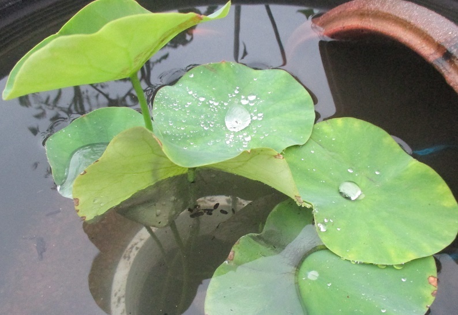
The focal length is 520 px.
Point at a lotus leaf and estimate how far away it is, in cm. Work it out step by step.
Location: (230, 113)
Opposite edges: (154, 122), (312, 104)
Apparent size = √((312 − 154)² + (122 − 104)²) = 159 px
Real size ≈ 16.0 cm
Depth = focal length × real size / apparent size = 520 × 16.0 / 159 = 52.3 cm
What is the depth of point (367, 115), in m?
0.619
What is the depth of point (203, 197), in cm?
56.8
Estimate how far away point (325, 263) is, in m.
0.463
